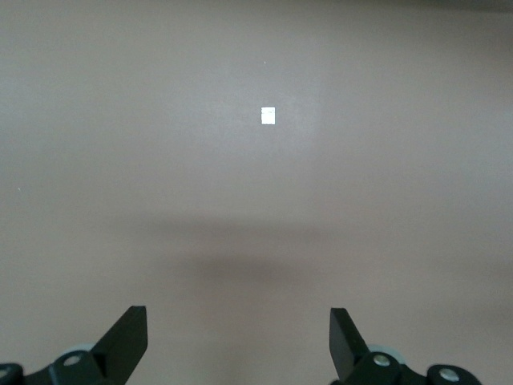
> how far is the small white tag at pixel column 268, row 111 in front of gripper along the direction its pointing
~412 mm.
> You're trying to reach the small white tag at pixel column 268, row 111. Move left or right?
Right.
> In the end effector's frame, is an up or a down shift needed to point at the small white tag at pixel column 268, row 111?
Up.
